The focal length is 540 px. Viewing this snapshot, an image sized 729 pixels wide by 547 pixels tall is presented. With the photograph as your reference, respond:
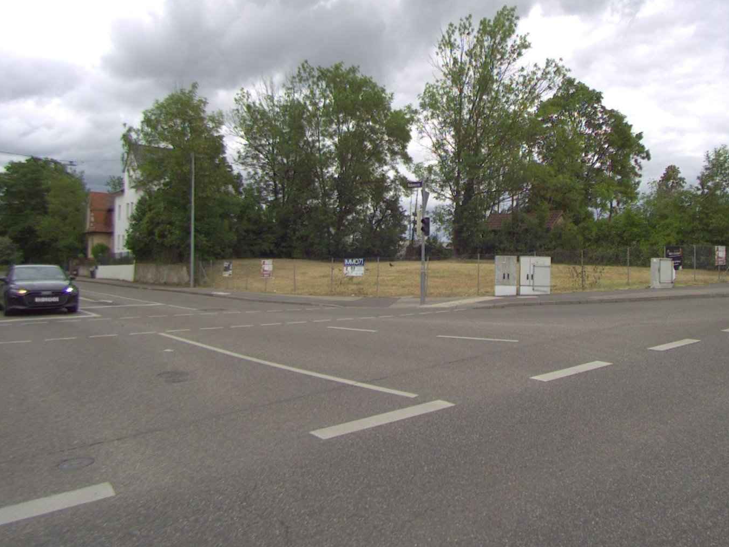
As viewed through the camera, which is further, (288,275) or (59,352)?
(288,275)

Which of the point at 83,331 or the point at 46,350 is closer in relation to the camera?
the point at 46,350

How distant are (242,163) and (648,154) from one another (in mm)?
40198

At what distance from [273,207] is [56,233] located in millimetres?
43660

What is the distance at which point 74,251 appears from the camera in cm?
7157

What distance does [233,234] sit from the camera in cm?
3805

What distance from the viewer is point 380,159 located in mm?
48120

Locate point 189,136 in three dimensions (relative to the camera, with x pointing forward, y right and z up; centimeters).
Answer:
(3715, -1178, 900)

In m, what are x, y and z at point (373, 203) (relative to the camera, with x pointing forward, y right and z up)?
(47.56, 0.89, 5.99)

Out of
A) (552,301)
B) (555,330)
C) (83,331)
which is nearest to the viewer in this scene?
(555,330)

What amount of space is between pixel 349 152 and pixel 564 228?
17.0 m

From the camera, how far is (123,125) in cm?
3968

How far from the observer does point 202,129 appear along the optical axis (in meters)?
34.3

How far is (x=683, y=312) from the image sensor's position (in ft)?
40.7

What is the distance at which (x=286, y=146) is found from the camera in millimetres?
37848

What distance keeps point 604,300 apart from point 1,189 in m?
90.0

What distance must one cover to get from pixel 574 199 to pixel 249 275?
24347mm

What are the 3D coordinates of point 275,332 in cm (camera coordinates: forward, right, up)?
(1053, -168, -108)

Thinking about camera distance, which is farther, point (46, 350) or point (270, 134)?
point (270, 134)

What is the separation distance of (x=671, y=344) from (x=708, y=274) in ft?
69.1

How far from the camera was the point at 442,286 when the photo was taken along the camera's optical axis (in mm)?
22294

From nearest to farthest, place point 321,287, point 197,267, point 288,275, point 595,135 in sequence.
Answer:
point 321,287 < point 288,275 < point 197,267 < point 595,135

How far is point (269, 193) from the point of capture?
48.5 m
